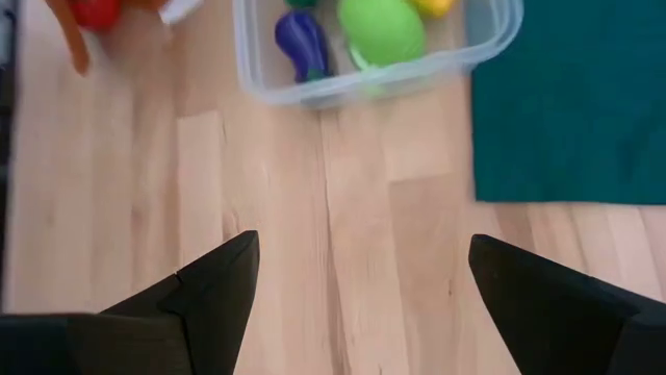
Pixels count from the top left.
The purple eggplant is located 0.202 m from the end effector's fingertips.
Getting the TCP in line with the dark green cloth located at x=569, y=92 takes 0.155 m right and 0.037 m up.
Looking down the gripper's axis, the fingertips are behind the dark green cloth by 0.146 m.
